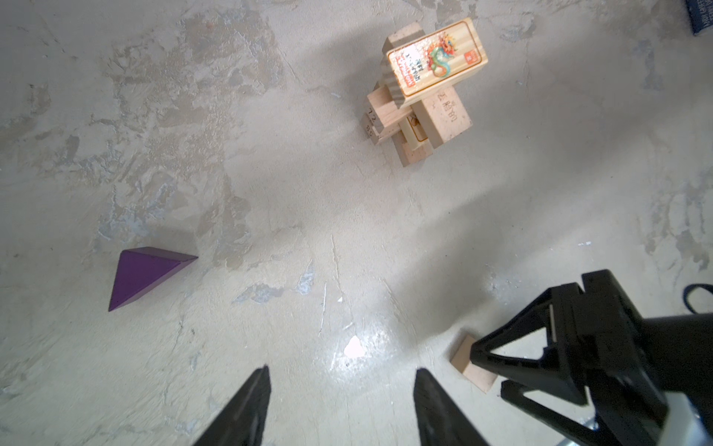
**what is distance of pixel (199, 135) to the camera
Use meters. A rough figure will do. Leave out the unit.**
0.22

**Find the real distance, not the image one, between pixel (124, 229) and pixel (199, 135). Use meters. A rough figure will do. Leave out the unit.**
0.09

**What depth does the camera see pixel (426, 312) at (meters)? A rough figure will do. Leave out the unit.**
0.23

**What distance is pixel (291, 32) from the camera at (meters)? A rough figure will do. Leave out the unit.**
0.23

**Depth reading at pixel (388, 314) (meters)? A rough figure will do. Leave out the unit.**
0.23

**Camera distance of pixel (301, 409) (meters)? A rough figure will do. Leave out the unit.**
0.21

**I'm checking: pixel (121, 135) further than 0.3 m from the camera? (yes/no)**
No.

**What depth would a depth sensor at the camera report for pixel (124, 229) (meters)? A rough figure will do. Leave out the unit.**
0.20

